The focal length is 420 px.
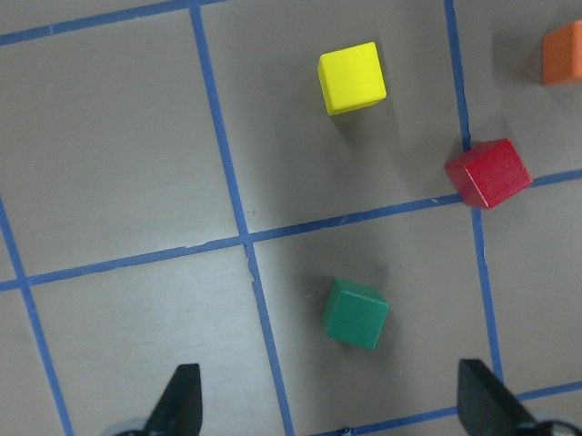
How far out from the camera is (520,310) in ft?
1.49

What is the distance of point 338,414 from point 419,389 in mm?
94

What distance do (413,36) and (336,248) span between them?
22.4 centimetres

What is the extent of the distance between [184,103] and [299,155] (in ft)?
0.41

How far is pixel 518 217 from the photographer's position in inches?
17.36

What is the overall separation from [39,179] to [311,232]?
0.28 metres

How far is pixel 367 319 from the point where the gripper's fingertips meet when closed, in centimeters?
25.2

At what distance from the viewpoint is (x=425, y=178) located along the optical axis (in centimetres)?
43.4

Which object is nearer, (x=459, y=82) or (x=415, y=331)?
(x=459, y=82)

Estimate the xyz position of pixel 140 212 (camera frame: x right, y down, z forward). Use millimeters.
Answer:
(-159, -5, 433)

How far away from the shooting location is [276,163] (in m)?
0.43

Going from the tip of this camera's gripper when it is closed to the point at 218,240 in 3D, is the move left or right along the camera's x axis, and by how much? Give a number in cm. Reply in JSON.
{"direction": "left", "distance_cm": 9.1}

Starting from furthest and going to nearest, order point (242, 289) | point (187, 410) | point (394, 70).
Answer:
point (242, 289) → point (394, 70) → point (187, 410)

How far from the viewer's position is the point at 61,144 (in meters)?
0.42

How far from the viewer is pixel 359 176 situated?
432 millimetres

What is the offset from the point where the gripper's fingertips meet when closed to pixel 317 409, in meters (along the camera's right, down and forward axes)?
(0.014, 0.155, 0.307)

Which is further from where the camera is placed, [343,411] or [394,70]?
[343,411]

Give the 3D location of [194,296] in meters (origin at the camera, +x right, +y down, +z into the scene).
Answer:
(-0.107, 0.084, 0.447)

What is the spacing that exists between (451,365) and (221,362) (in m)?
0.25

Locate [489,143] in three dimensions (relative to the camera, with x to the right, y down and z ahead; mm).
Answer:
(187, -71, 404)

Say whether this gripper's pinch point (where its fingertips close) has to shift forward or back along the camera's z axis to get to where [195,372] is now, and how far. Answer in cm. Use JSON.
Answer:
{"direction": "back", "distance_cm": 1.9}

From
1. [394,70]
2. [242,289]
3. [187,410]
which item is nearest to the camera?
[187,410]

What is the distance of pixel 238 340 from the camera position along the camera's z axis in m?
0.46

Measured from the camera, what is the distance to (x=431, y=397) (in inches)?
18.42

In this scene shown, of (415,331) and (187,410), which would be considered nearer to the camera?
(187,410)

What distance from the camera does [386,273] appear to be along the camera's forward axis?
447mm

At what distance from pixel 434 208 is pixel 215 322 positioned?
0.854 feet
